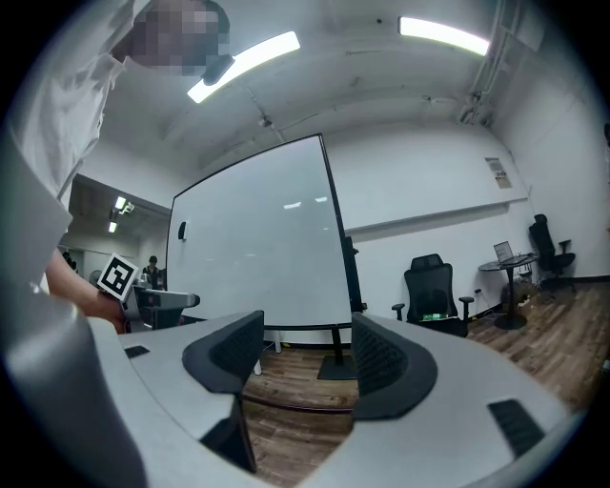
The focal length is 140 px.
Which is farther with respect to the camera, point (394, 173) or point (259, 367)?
point (394, 173)

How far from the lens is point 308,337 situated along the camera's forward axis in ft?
5.88

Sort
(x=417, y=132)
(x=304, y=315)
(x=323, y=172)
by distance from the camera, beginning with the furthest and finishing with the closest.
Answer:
(x=417, y=132) → (x=323, y=172) → (x=304, y=315)

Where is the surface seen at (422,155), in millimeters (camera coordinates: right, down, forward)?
(1727, -1296, 1596)

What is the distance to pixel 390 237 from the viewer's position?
166.5cm

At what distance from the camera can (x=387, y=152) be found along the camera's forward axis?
1.77m

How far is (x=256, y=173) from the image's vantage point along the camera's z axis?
0.71 m

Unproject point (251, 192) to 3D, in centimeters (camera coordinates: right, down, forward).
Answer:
(-28.9, -26.5, 70.0)

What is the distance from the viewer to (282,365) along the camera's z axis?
1.42m

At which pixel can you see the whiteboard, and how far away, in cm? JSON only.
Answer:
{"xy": [258, 237], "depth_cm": 63.8}

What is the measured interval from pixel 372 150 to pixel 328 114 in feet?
2.88

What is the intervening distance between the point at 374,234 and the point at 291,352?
1.96 metres

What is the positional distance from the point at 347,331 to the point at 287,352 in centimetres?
90.2

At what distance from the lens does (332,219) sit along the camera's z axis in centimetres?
56.7

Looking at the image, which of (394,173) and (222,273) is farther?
(394,173)

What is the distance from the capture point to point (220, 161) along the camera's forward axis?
2.34 m

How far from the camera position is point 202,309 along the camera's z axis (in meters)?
0.67

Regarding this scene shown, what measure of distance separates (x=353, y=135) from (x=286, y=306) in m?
2.61
